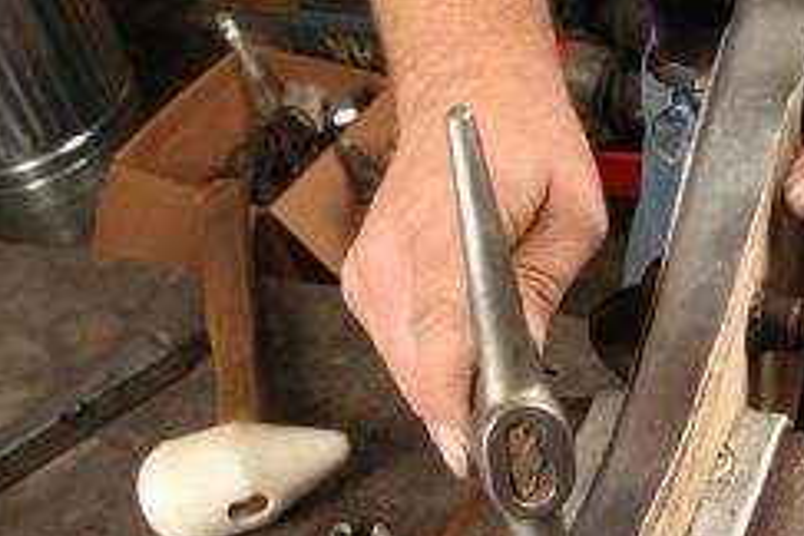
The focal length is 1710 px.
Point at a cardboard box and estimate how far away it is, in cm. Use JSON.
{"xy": [203, 150], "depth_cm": 121.7}
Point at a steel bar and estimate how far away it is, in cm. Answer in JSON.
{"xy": [620, 478], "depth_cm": 43.9}
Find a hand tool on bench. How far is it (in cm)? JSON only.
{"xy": [239, 438], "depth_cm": 76.3}
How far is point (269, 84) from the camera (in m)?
1.233
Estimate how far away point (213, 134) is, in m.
1.232
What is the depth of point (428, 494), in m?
0.813
